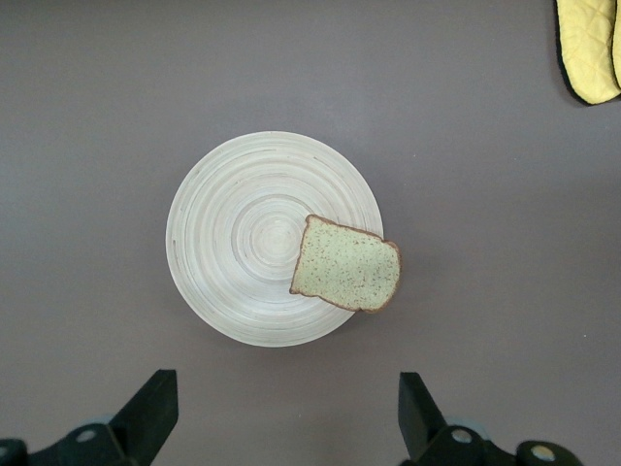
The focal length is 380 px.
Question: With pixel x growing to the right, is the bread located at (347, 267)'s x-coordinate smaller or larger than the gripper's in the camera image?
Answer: Larger

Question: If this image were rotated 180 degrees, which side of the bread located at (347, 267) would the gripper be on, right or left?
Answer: Right

